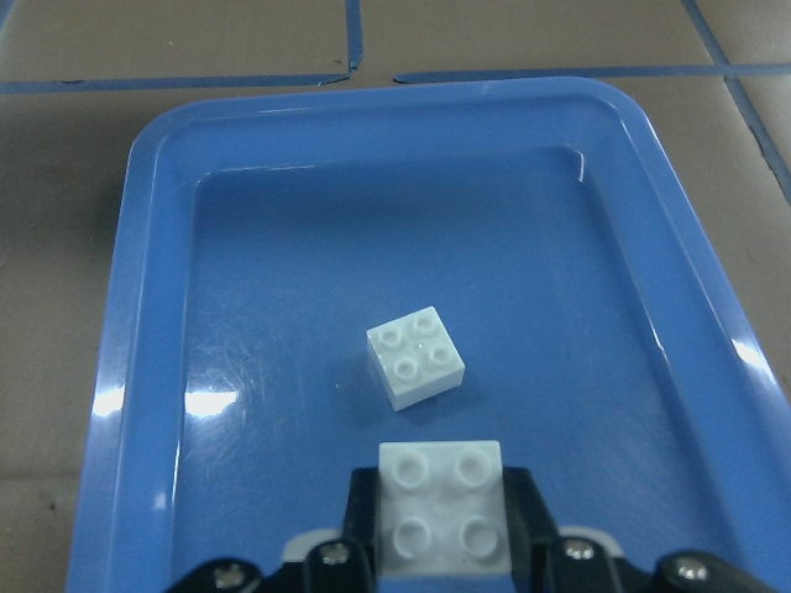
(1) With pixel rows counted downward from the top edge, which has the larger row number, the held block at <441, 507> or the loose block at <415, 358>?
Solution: the held block
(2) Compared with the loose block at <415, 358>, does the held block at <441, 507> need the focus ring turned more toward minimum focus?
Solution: yes
